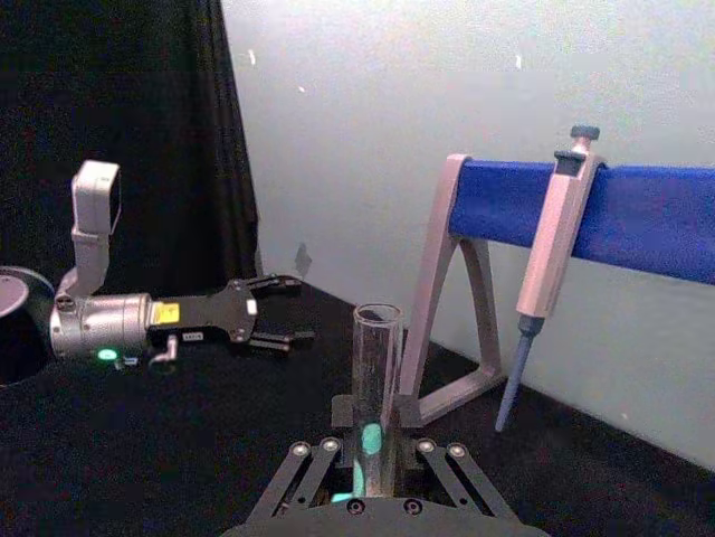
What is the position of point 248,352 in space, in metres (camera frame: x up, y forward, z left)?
(-0.078, 0.409, 0.099)

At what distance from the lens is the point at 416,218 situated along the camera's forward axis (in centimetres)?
62.9

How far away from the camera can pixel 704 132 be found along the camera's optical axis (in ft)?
1.121

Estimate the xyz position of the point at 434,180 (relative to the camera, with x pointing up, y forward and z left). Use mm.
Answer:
(117, 586, -106)

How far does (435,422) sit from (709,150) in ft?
1.122

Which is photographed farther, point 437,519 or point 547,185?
point 547,185

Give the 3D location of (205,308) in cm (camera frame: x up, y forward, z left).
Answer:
(-3.8, 42.2, 14.4)

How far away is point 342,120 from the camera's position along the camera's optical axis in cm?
71.0

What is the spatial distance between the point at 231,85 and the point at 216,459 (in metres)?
0.814

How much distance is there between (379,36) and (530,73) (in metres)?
0.244

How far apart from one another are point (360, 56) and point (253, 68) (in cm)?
35.1

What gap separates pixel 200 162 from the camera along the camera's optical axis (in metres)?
0.975

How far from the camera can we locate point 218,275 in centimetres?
105.2

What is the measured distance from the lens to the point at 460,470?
12.8cm

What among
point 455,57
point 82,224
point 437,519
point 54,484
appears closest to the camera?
point 437,519

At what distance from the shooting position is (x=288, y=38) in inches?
30.52

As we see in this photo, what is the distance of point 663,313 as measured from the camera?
0.392m

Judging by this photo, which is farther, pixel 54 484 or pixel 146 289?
pixel 146 289

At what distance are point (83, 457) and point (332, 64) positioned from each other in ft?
2.032

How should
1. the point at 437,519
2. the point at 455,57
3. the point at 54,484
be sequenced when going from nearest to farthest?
the point at 437,519 < the point at 54,484 < the point at 455,57

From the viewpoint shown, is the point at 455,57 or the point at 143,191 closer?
the point at 455,57

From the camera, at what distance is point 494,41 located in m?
0.466

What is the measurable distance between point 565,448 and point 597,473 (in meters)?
0.036
